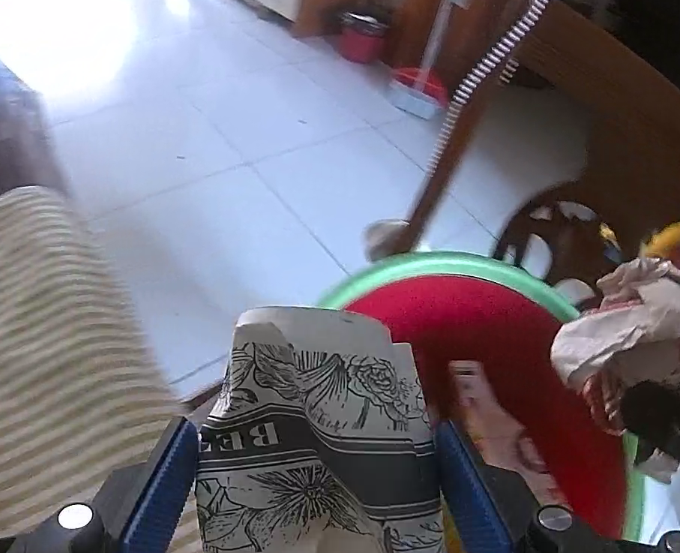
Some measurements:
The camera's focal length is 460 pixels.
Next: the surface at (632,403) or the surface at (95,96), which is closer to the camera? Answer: surface at (632,403)
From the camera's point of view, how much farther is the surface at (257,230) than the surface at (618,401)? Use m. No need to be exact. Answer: 1.2
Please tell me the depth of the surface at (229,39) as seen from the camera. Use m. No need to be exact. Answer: 2.1
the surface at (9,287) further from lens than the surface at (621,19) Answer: no
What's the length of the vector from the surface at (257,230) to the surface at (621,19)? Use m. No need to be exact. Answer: 3.2
